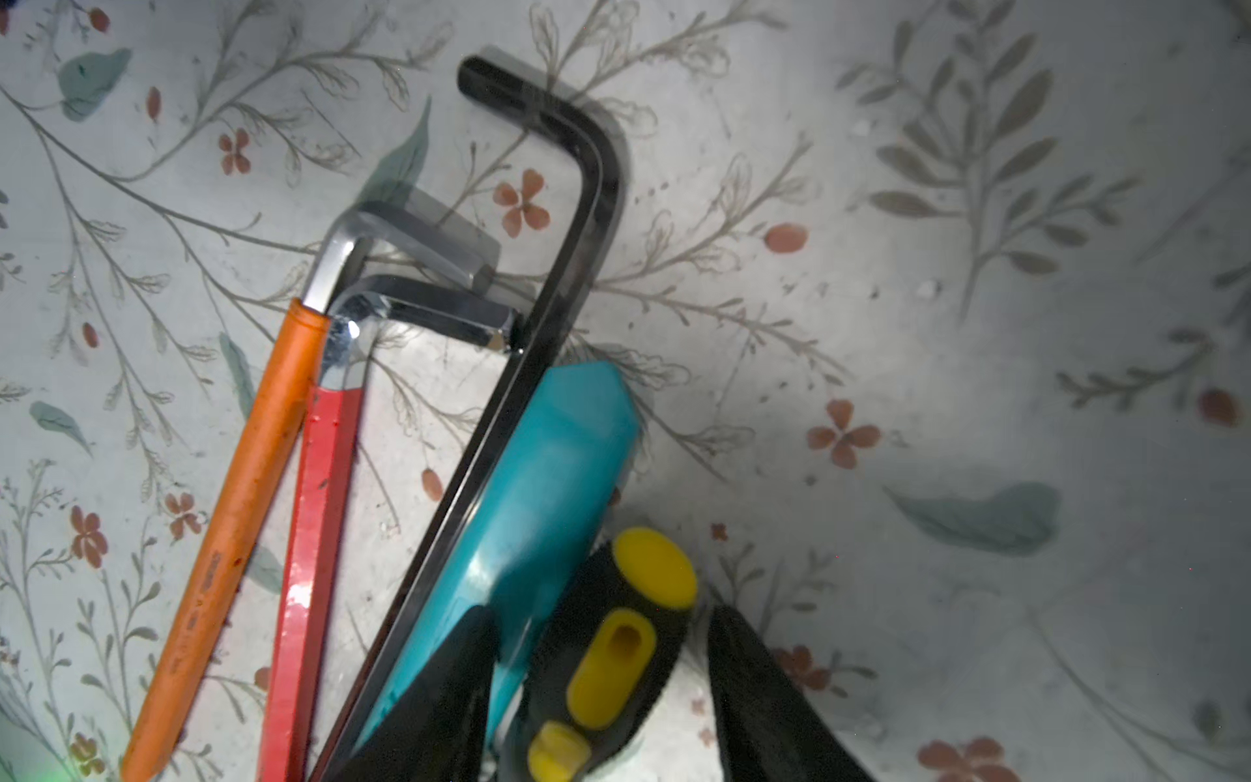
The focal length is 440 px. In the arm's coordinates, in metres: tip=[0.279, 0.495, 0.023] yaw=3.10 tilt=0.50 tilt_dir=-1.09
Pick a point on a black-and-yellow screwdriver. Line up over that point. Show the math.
Black-and-yellow screwdriver: at (614, 650)
Where the gripper would land: (598, 631)
Gap right in the image ≈ 0.007 m
Gap up in the image ≈ 0.004 m
Image right, in the arm's axes = (cos(yaw), sin(yaw)) = (cos(3.10), sin(3.10)) = (-0.999, 0.042)
Image up, in the arm's axes = (-sin(yaw), cos(yaw)) = (-0.042, -0.999)
Move = gap right × image right + gap up × image up = 0.007 × (-0.999, 0.042) + 0.004 × (-0.042, -0.999) = (-0.007, -0.004) m
Target = tip + move = (0.279, 0.495) + (-0.007, -0.004) = (0.272, 0.491) m
Distance to move = √((-0.007)² + (-0.004)²) = 0.008 m
Lined up to begin with (within 0.02 m)? 0.008 < 0.02, so yes
